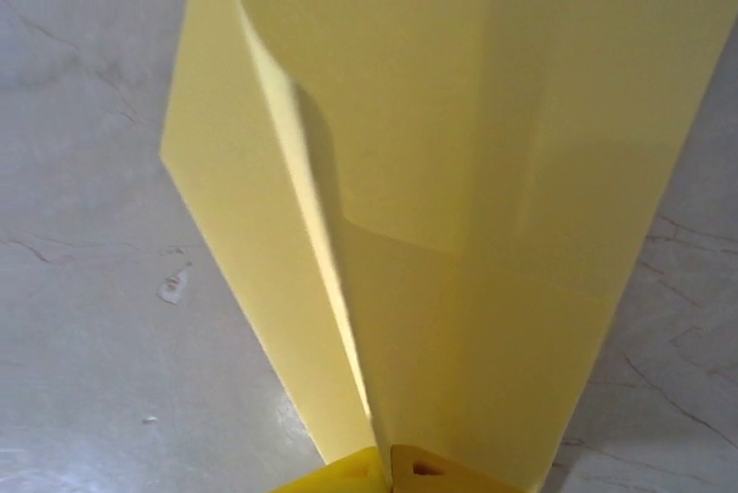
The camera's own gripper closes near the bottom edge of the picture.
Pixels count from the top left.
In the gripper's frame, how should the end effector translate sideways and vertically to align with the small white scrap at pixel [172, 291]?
2.0 in left, then 1.0 in up
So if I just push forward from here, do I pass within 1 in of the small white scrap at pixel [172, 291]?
no
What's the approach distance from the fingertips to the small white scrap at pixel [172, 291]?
about 1.2 in
